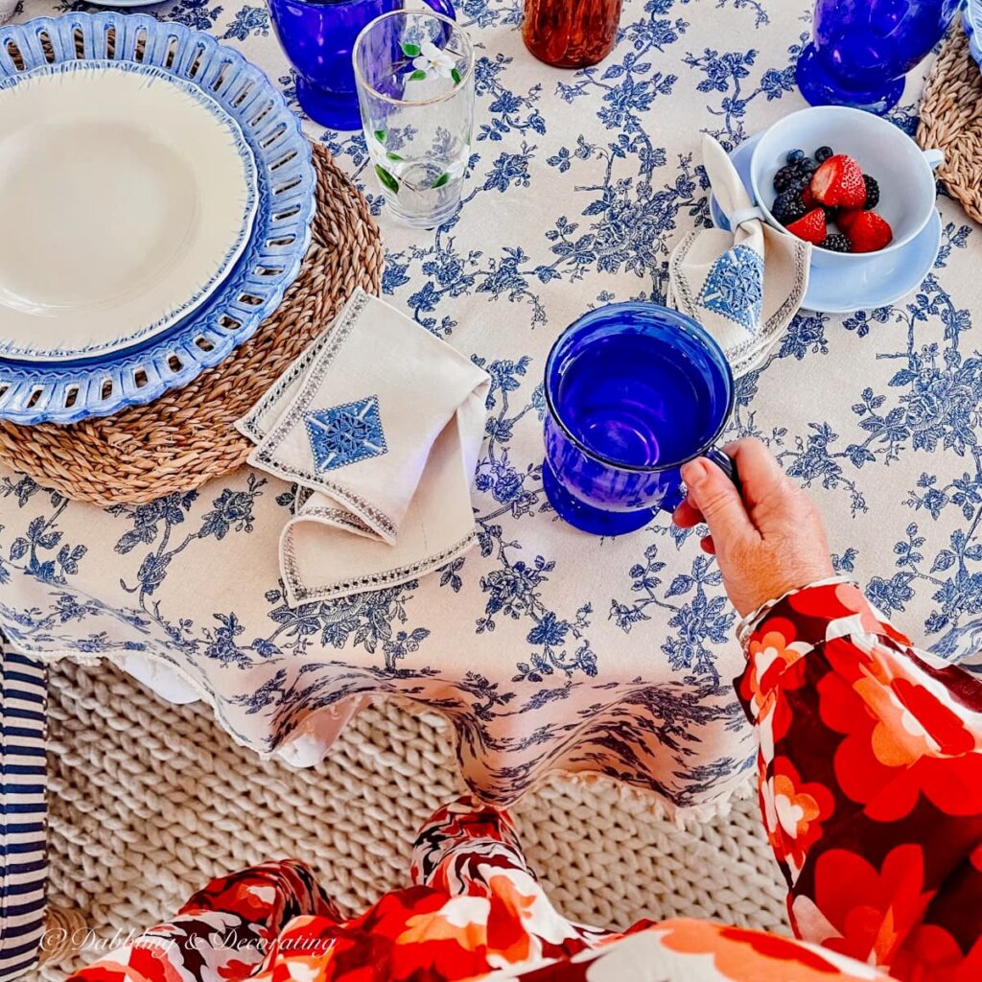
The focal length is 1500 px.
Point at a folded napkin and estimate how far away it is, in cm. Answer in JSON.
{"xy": [371, 452], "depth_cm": 89.0}
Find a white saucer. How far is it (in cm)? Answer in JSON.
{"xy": [860, 275], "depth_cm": 95.4}
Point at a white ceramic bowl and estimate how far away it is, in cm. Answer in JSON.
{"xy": [868, 153], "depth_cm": 98.0}
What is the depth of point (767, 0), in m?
1.064
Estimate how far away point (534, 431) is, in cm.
93.5
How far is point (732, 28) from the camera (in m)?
1.052
